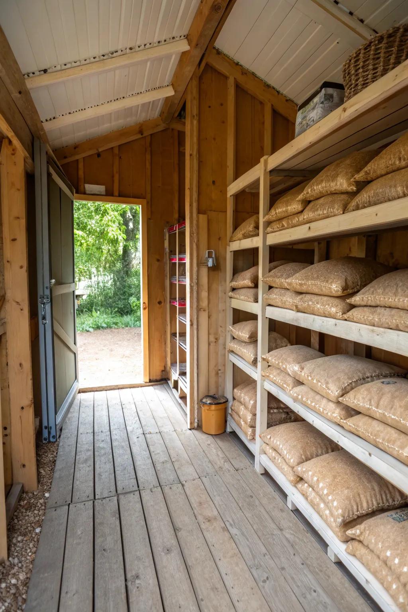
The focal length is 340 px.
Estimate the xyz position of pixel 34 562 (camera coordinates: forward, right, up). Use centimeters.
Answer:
(178, -90, -136)

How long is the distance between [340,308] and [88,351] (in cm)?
692

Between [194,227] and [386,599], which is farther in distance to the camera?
[194,227]

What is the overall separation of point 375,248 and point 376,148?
66 cm

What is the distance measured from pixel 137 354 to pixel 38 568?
19.3 feet

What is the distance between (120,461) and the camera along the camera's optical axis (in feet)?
9.05

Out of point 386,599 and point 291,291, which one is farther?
point 291,291

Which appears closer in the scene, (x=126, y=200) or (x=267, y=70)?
(x=267, y=70)

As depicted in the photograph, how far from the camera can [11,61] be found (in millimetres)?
2014

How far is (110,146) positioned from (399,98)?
11.6ft

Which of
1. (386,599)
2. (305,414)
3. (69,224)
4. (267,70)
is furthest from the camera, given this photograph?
(69,224)

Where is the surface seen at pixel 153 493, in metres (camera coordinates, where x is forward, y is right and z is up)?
(2.35, -0.35, -1.31)

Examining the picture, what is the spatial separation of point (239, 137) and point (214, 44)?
79 centimetres

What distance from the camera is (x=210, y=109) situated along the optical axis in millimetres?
3262

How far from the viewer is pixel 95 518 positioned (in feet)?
6.92

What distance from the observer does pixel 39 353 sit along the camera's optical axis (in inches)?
121

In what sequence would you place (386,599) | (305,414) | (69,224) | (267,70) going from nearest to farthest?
1. (386,599)
2. (305,414)
3. (267,70)
4. (69,224)

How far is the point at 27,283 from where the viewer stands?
232 centimetres

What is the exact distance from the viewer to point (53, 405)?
296 centimetres

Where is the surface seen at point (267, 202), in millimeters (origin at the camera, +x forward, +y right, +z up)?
(2508, 472, 772)

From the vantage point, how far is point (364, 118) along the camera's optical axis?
167 cm

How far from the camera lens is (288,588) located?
1633mm

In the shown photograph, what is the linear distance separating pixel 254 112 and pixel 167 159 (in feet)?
4.98
